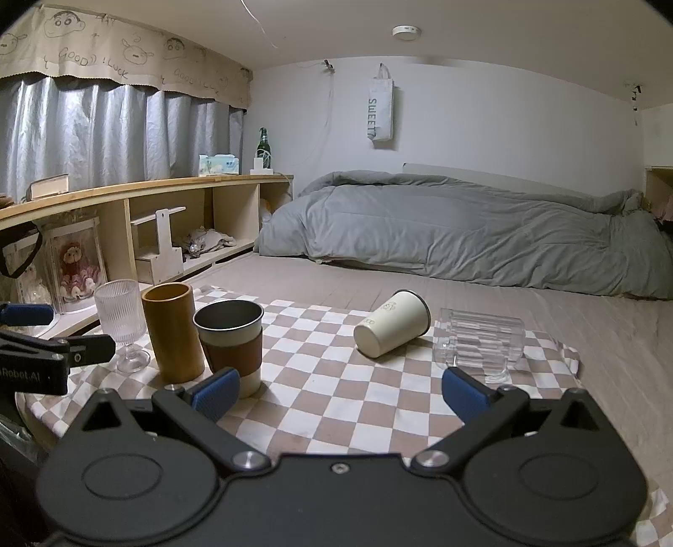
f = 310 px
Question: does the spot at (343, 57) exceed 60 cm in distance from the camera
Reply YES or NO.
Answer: YES

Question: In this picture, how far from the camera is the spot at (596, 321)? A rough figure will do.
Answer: Around 73 cm

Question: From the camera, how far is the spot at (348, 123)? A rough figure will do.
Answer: Around 138 cm

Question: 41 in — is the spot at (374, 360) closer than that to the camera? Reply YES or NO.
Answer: YES

